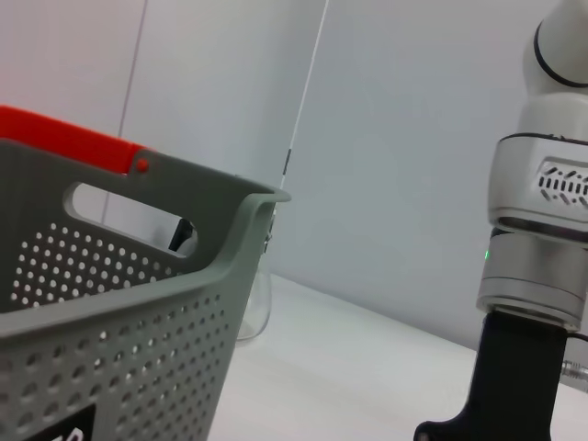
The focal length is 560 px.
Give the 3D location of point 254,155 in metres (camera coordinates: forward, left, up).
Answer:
(0.807, 0.049, 0.099)

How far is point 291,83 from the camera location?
851 mm

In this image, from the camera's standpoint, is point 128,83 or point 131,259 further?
point 128,83

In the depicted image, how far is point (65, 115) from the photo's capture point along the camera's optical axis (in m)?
0.485

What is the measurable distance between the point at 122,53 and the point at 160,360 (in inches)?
14.39

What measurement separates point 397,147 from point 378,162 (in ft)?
0.118

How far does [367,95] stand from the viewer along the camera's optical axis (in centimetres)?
85.1

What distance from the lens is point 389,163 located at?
33.42 inches

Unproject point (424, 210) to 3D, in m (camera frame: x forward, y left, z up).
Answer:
(0.837, -0.205, 0.020)

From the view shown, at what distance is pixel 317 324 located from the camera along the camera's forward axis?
2.372ft

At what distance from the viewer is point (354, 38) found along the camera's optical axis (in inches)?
33.49

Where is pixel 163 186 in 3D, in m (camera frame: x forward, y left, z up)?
(0.376, 0.083, 0.026)

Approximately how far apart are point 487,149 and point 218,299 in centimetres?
63.0

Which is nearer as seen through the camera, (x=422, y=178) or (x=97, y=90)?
(x=97, y=90)

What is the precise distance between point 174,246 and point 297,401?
0.239m

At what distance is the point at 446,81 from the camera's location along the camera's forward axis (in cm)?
81.1

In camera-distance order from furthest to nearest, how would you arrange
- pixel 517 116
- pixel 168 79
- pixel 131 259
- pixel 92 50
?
pixel 517 116
pixel 168 79
pixel 92 50
pixel 131 259

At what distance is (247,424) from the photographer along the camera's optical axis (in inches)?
17.29

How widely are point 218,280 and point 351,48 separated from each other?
68.1cm

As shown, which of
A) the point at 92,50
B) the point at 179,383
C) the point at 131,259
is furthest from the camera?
the point at 92,50

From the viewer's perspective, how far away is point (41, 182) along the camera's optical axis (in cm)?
40.6

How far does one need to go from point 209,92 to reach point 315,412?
0.383 meters

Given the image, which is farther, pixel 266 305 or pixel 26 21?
pixel 266 305
